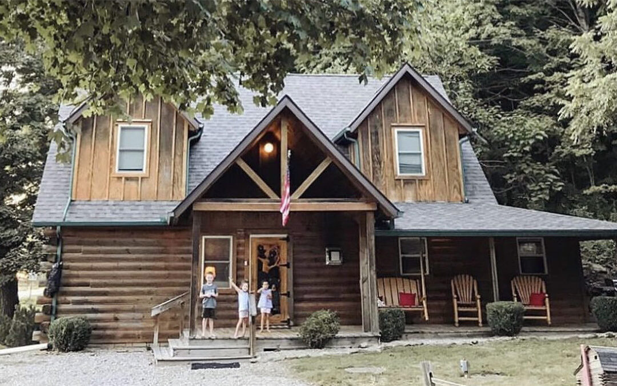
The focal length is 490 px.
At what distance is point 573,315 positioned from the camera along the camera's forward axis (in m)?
12.4

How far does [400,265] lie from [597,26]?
10.3 m

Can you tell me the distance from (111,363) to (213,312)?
6.60ft

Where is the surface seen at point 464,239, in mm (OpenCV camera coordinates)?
(3970, 1180, 12500)

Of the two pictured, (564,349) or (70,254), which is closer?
(564,349)

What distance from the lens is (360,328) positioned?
1087 centimetres

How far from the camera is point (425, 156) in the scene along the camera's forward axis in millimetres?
13250

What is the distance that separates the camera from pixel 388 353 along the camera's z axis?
889cm

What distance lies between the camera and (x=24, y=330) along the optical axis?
14.7 meters

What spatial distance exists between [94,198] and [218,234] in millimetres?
3047

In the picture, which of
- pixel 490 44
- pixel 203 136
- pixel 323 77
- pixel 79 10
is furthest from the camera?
pixel 490 44

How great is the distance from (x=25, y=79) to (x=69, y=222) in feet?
38.6

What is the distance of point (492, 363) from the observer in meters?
7.75

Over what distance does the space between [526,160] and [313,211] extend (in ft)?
40.5

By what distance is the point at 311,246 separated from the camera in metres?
12.0

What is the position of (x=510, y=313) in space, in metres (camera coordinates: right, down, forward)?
(4.37, 2.61, 10.62)

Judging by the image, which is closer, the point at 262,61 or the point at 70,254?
the point at 262,61

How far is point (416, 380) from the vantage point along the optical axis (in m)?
6.80

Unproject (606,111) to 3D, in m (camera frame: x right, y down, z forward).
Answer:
(7.19, -1.96, 11.84)

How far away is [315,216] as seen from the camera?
12078 millimetres

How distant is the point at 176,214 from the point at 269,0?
5.64 metres

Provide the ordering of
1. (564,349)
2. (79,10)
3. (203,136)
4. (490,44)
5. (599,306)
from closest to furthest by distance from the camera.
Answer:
(79,10)
(564,349)
(599,306)
(203,136)
(490,44)

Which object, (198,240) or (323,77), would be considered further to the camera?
(323,77)
